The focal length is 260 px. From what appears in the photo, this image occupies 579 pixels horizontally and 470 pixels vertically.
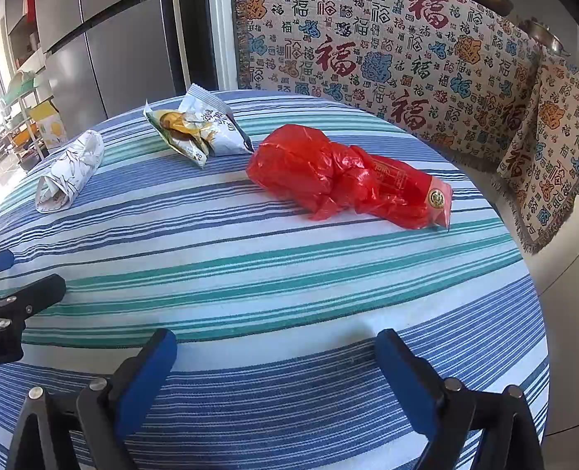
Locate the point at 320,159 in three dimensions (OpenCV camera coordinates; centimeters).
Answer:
(1.8, -4.3, 14.0)

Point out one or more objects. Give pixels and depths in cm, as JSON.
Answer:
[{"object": "crinkled red plastic bag", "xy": [343, 178], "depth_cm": 14.2}, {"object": "striped cloth", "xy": [278, 269], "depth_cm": 13.5}]

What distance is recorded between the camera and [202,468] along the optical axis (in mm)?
65

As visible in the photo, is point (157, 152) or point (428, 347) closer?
point (428, 347)

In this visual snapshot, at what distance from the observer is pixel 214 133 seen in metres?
0.19

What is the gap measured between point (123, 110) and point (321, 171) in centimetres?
104.4

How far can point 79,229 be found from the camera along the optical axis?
0.15m

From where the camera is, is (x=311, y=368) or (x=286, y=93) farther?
(x=286, y=93)

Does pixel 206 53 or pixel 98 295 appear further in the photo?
pixel 206 53

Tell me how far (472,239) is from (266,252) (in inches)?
6.26

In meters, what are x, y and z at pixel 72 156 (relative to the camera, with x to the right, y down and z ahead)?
(-0.196, -0.079, 0.160)

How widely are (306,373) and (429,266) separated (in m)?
0.10

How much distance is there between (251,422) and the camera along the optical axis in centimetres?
8.2

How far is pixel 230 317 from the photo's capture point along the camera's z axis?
0.378 feet

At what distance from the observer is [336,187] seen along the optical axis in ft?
0.47

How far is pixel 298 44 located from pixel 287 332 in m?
0.76

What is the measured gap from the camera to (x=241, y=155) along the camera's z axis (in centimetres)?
21.3

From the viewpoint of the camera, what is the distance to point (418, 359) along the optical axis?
0.08 m
